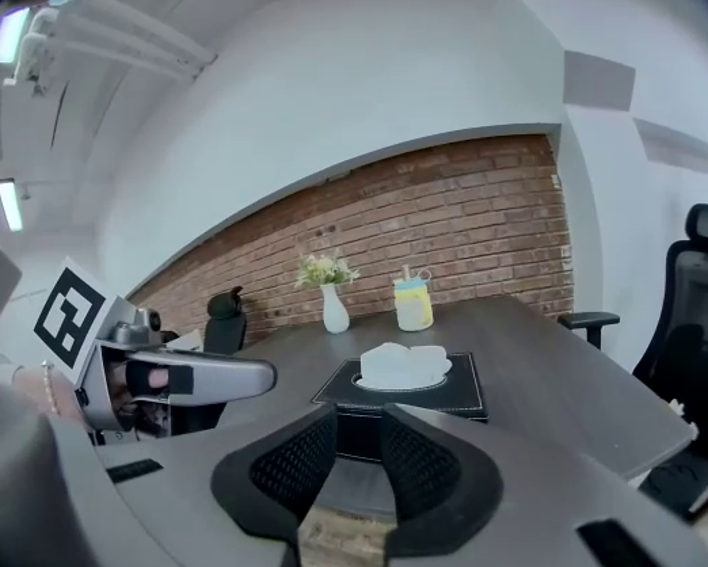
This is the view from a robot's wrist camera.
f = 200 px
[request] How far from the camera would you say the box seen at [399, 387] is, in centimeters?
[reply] 23.0 cm
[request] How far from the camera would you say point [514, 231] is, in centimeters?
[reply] 71.3 cm
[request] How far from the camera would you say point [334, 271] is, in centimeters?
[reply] 77.5 cm
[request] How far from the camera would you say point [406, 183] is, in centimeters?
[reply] 82.6 cm
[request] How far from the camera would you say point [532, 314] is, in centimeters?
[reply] 50.4 cm
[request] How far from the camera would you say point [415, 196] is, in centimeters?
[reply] 82.3 cm
